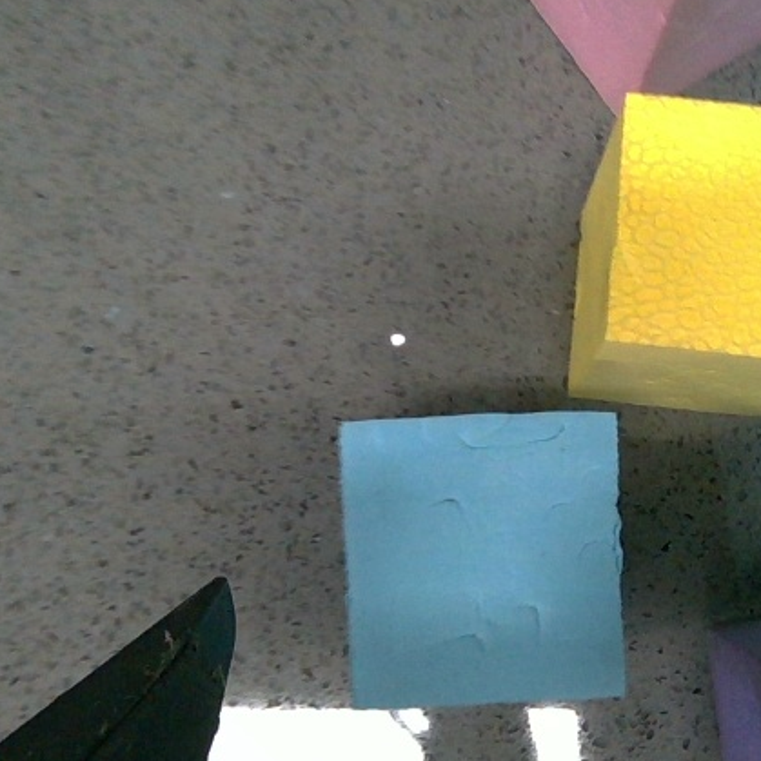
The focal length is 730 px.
Query: How far forward of the tool tip is the block at pixel (484,554), along the tool axis? I need it in centimeters.
Result: 4.3 centimeters.
Query: Does the direction the gripper faces take it within 1 centimeter of the block at pixel (484,554)?
Result: No.
